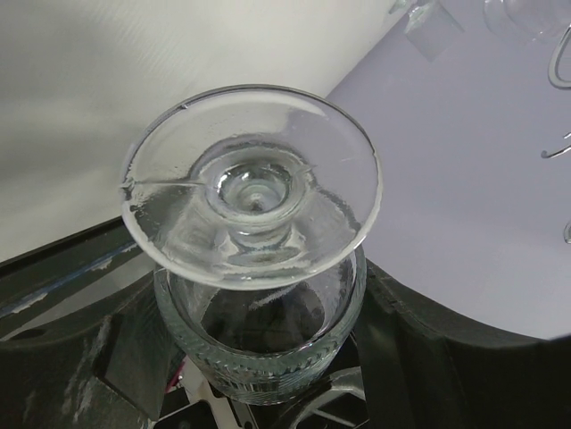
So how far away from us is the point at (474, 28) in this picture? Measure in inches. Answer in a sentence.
The camera is separated from the point at (474, 28) by 23.4 inches.
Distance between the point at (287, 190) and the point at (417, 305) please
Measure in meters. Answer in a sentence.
The distance separating the point at (287, 190) and the point at (417, 305) is roughly 0.045 meters.
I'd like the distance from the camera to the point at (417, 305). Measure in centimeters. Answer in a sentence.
The camera sees the point at (417, 305) at a depth of 8.8 centimeters.
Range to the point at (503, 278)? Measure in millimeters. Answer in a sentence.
In this image, the depth of the point at (503, 278) is roughly 888 millimeters.
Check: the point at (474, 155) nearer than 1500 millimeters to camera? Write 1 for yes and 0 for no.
1
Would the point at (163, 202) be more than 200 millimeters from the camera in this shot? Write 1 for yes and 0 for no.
0
